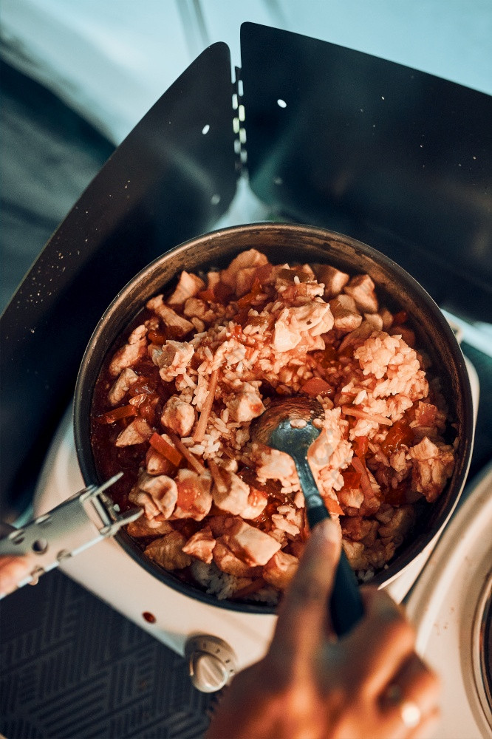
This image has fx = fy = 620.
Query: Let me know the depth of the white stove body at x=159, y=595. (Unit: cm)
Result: 37.0 centimeters
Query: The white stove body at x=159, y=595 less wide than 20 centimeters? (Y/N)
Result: N
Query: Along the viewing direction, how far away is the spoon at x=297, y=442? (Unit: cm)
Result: 31.7 centimeters
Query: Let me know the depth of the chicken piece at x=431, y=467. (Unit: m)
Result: 0.324 meters
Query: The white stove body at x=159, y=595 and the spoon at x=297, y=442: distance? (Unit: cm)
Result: 13.7 centimeters
